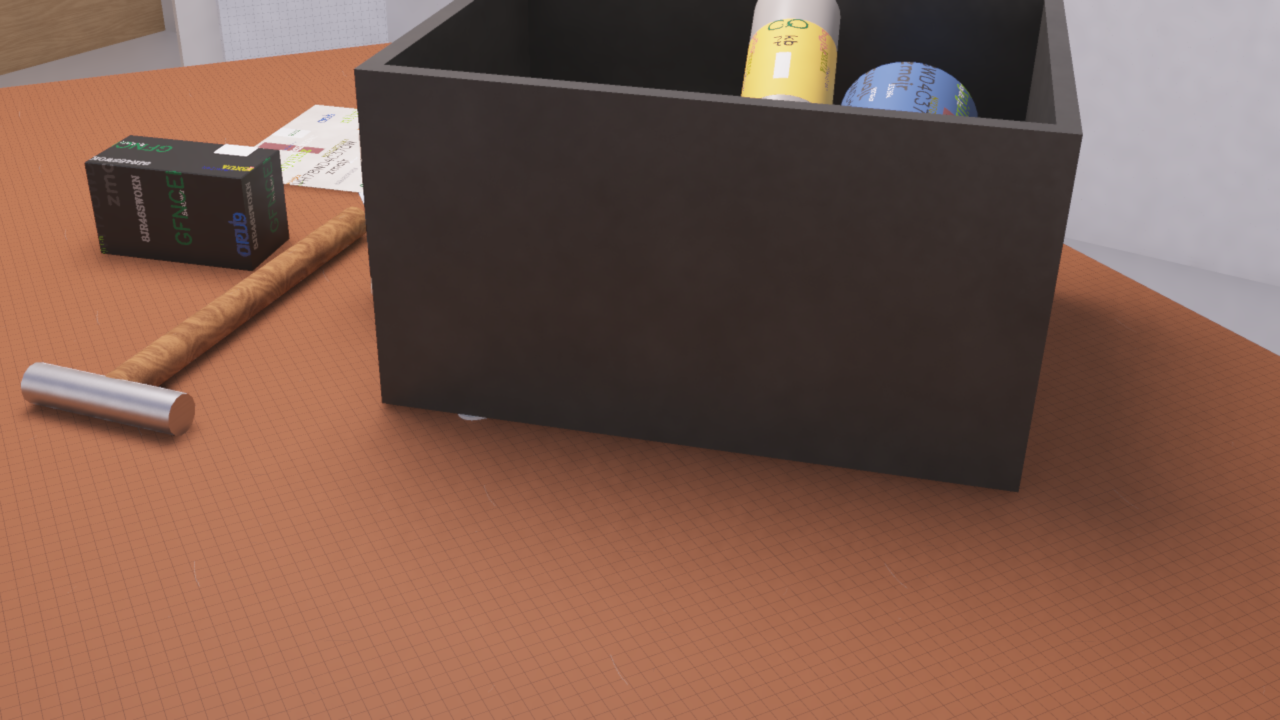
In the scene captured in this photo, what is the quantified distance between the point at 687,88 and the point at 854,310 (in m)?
0.328

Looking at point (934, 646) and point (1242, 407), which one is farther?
point (1242, 407)

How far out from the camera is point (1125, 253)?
3.462 meters

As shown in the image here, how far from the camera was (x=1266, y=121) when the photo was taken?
3.171 meters

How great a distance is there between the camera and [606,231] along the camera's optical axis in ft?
2.588

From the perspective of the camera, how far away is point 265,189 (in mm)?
1063

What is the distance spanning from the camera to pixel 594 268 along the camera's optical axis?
31.57 inches

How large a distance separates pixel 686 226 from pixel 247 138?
696mm

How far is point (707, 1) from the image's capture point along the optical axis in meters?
1.004

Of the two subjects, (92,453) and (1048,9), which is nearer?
(92,453)

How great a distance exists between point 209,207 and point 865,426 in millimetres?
538

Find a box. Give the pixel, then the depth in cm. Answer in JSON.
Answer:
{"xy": [188, 202], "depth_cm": 104.2}

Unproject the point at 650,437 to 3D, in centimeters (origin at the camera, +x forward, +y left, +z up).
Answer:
(84.8, -0.7, -4.8)

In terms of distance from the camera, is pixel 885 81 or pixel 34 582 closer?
pixel 34 582

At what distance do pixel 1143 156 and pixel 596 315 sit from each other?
287.3 centimetres

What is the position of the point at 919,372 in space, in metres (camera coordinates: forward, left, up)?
(0.784, -0.160, -0.007)

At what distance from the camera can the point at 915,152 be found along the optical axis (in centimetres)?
72.5

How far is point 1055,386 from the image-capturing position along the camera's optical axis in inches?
36.32
